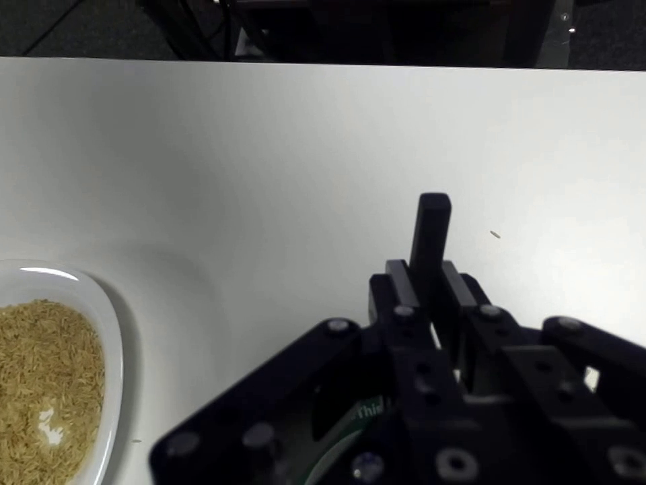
lens-to-spot at pixel (125,115) distance (inches): 16.6
depth at the dark-looking spoon seen at (430,233) (inches): 6.0
measured distance the spot at pixel (630,271) to the dark-looking spoon seen at (430,233) (inches): 8.3
range to the spot at pixel (640,151) (inches): 11.8
the spot at pixel (266,30) distance from lens (inches): 34.0
the spot at pixel (340,79) observed depth (inches): 14.7
dist the spot at pixel (204,96) to the spot at pixel (125,115) (inches): 3.1
farther object (the spot at pixel (596,302) | the spot at pixel (204,96)): spot at pixel (204,96)
